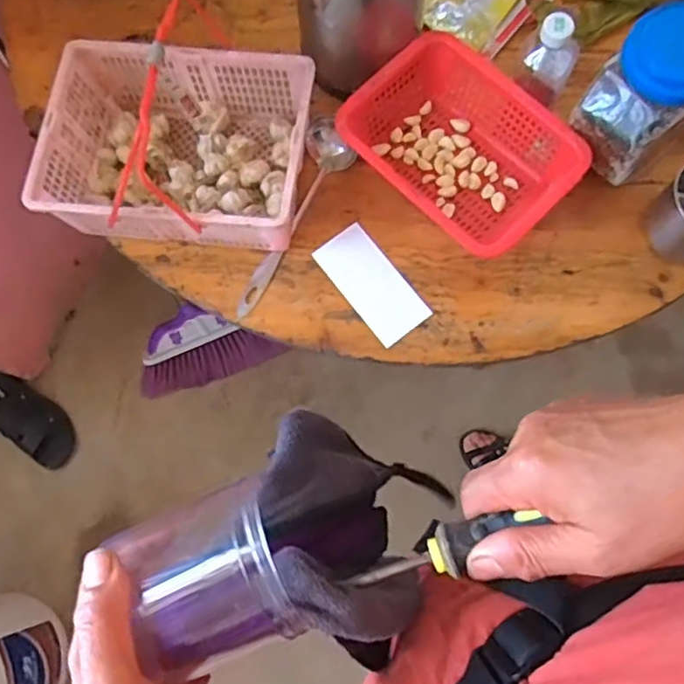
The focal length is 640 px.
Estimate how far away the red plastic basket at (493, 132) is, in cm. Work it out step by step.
Edges: (383, 67), (547, 214)
Physical size ≈ 26.1 cm
Size in pixels = √((547 − 383)² + (214 − 67)²) = 220 px
Depth = focal length × physical size ÷ size in pixels = 640 × 26.1 ÷ 220 = 75.9 cm
